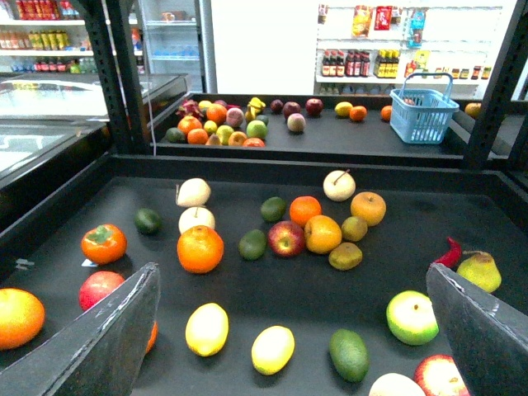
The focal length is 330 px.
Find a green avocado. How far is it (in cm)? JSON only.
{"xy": [349, 354], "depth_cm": 48.6}
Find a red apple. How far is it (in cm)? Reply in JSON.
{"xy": [285, 238], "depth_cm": 70.5}
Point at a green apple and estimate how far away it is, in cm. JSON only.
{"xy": [411, 317], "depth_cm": 52.9}
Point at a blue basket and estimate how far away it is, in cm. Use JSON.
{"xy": [421, 114], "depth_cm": 123.0}
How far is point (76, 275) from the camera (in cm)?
69.0
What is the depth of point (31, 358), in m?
0.063
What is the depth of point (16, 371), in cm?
6.0
